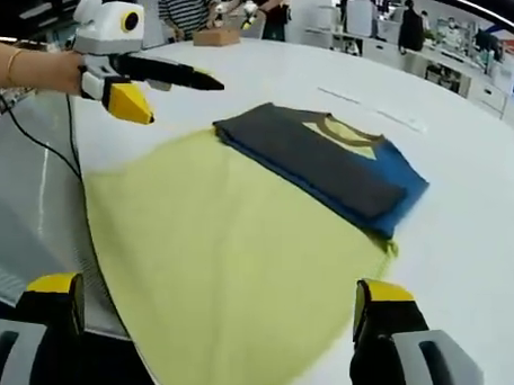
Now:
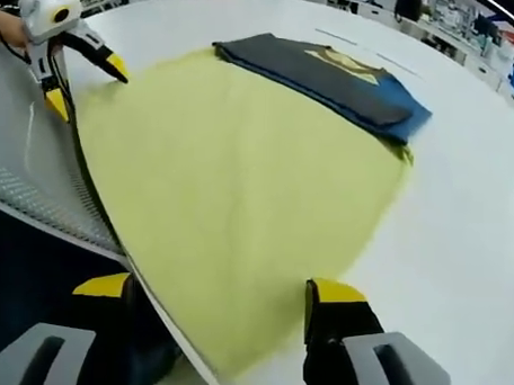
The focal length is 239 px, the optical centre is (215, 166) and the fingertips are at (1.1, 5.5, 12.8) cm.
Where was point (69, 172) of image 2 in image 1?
[81, 260]
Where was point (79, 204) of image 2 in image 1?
[94, 298]
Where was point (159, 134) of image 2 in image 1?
[158, 235]
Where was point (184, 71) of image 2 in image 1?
[183, 156]
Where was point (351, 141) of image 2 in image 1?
[332, 242]
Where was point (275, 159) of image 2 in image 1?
[257, 265]
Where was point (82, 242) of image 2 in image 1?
[99, 332]
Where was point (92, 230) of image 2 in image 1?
[106, 322]
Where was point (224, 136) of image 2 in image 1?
[215, 240]
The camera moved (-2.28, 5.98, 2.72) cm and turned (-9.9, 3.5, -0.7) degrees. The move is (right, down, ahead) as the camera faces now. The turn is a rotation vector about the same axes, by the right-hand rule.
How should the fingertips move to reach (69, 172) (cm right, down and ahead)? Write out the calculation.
Same point in image 1: (81, 260)
Lens distortion: too large to triangulate
Depth by eye ≈ 18.5 cm
Right of the camera ≈ -13.1 cm
Down from the camera ≈ 0.5 cm
Offset = (right, down, depth) - fingertips = (-13.1, 0.5, 18.5) - (1.1, 5.5, 12.8) = (-14.2, -5.0, 5.7) cm
Between the fingers? no
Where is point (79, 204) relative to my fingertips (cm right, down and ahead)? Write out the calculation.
Same point in image 1: (94, 298)
Lens distortion: too large to triangulate
Depth by eye ≈ 15.8 cm
Right of the camera ≈ -10.3 cm
Down from the camera ≈ 2.8 cm
Offset = (right, down, depth) - fingertips = (-10.3, 2.8, 15.8) - (1.1, 5.5, 12.8) = (-11.4, -2.7, 3.0) cm
Between the fingers? no
